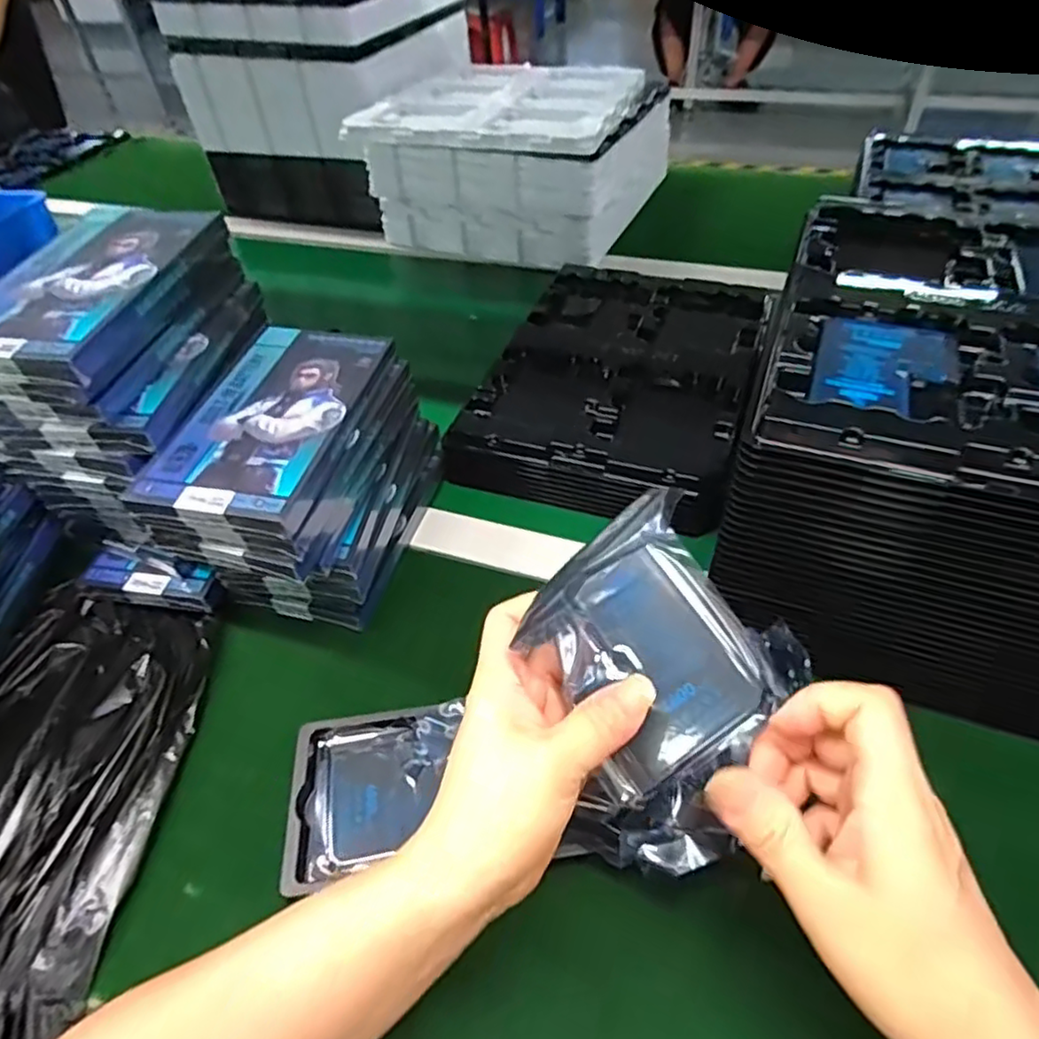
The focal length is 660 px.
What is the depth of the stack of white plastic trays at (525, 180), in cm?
83.1
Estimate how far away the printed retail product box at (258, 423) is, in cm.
39.9
